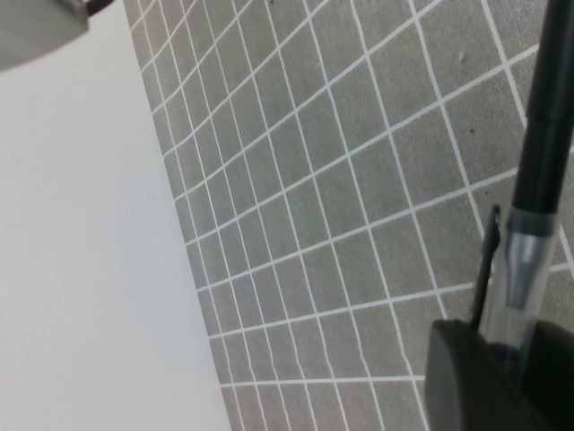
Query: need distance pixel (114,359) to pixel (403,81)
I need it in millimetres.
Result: 404
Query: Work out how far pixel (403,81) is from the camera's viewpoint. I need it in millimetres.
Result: 342
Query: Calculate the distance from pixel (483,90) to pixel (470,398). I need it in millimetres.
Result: 255
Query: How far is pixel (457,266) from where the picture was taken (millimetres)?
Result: 328
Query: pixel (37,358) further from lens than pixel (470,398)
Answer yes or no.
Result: Yes
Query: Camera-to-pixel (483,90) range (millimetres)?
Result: 297
